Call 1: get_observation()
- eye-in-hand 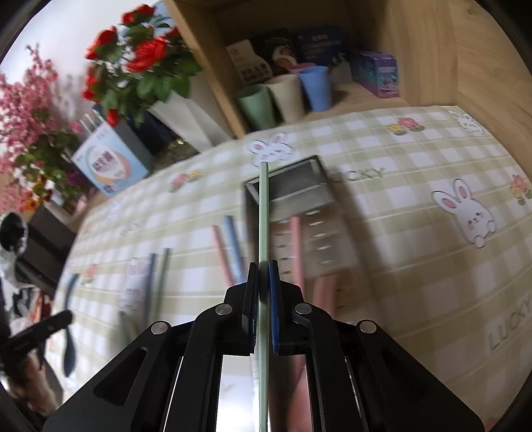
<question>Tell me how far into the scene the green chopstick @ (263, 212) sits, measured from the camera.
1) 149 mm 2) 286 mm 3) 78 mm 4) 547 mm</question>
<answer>1</answer>
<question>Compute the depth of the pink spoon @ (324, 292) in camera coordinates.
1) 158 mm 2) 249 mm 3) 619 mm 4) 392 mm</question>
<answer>1</answer>
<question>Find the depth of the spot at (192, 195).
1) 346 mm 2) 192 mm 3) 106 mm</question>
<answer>1</answer>
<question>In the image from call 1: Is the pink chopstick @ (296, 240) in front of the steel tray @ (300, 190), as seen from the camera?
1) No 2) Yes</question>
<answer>2</answer>
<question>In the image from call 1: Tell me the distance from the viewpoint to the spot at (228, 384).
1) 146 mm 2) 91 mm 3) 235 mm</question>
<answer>1</answer>
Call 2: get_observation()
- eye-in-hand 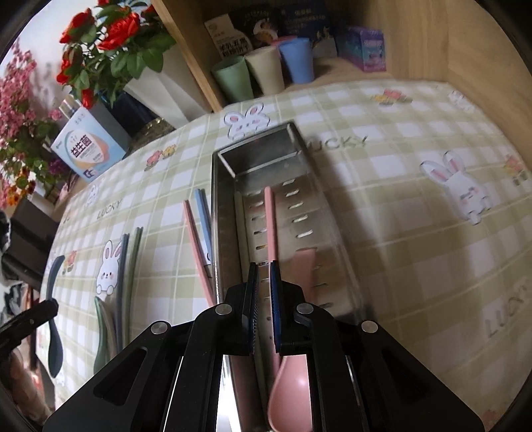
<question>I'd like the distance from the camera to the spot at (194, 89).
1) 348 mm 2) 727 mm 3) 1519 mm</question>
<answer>1</answer>
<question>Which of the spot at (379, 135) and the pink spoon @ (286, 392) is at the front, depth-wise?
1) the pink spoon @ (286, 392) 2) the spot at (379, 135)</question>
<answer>1</answer>
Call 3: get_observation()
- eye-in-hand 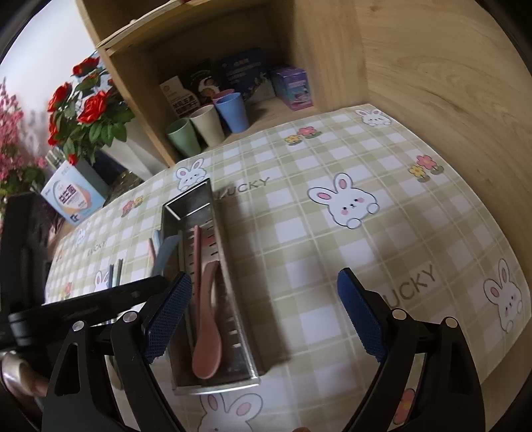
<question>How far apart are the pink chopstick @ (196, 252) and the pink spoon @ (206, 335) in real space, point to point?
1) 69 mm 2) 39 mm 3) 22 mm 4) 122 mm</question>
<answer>4</answer>
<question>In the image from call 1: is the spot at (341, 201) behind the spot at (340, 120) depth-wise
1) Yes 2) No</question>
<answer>2</answer>
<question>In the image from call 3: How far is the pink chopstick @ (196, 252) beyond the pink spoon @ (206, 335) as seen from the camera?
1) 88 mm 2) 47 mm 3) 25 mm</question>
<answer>1</answer>
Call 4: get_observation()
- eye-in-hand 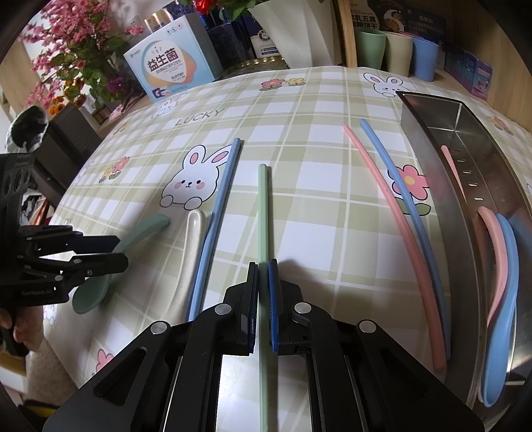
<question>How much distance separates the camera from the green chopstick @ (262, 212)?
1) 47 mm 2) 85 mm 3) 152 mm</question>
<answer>3</answer>
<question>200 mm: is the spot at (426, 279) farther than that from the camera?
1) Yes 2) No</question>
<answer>2</answer>
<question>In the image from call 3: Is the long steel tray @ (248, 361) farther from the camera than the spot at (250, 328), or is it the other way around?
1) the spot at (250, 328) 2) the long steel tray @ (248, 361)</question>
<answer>1</answer>
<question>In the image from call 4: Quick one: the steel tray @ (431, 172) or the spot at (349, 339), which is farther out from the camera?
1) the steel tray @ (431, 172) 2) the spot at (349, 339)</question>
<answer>1</answer>
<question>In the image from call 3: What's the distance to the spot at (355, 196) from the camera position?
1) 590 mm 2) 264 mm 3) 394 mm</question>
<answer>2</answer>
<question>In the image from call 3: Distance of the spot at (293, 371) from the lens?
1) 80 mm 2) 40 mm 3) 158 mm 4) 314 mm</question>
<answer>3</answer>
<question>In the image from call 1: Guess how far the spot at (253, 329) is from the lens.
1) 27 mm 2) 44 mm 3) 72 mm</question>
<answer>3</answer>
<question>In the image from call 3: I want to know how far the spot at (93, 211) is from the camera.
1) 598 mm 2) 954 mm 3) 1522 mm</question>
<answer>1</answer>
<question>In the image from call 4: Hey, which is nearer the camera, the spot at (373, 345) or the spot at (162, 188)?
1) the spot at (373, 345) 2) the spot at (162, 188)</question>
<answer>1</answer>
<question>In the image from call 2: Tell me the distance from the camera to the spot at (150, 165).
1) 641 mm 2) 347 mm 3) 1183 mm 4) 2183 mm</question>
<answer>2</answer>
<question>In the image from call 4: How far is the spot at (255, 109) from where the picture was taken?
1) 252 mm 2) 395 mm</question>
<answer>1</answer>
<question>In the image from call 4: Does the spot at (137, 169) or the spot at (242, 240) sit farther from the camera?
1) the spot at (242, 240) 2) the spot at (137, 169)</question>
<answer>2</answer>
